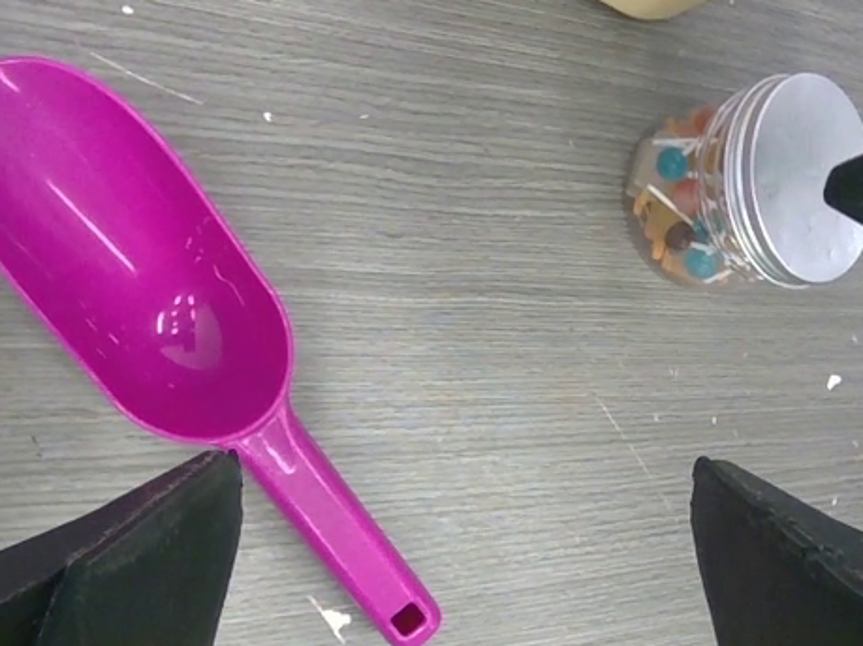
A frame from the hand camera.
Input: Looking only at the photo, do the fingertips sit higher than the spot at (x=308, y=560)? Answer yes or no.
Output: yes
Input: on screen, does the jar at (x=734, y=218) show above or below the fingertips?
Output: above
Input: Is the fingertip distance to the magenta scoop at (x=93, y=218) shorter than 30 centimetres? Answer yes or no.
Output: yes
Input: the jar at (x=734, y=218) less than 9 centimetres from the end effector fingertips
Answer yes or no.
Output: no
